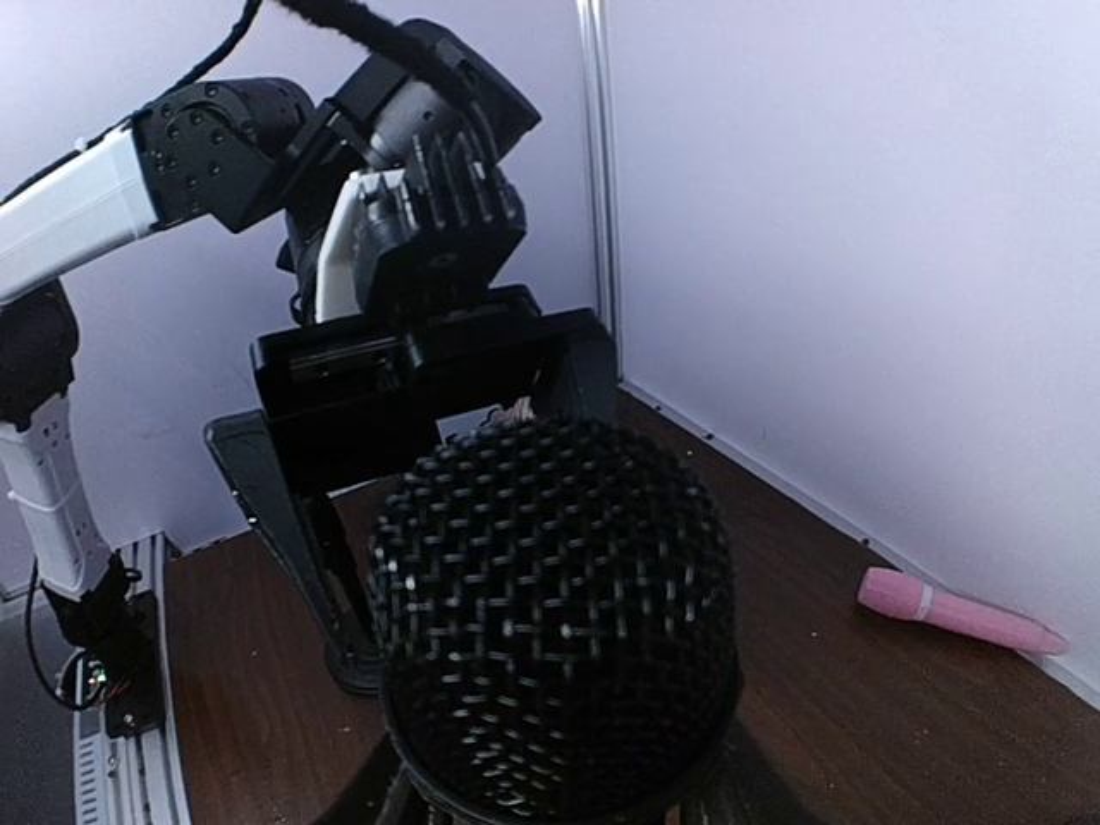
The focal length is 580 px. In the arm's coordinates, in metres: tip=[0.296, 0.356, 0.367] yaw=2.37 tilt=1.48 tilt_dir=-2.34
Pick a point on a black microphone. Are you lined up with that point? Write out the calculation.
Black microphone: at (552, 568)
Spot straight below the gripper: (567, 721)
Error right in the image ~ 0.001 m
Error up in the image ~ -0.014 m (measured in the arm's xy plane; from this camera angle, the point appears above the landing spot)
Image right, in the arm's axes = (cos(yaw), sin(yaw)) = (cos(2.37), sin(2.37)) = (-0.717, 0.697)
Image up, in the arm's axes = (-sin(yaw), cos(yaw)) = (-0.697, -0.717)
Move = error right * image right + error up * image up = 0.001 * (-0.717, 0.697) + (-0.014) * (-0.697, -0.717) = (0.009, 0.011) m
Goal = tip + move = (0.296, 0.356) + (0.009, 0.011) = (0.305, 0.367) m
Distance to move = sqrt(0.009**2 + 0.011**2) = 0.014 m
Lined up (within 0.02 m)? 0.014 < 0.02, so yes
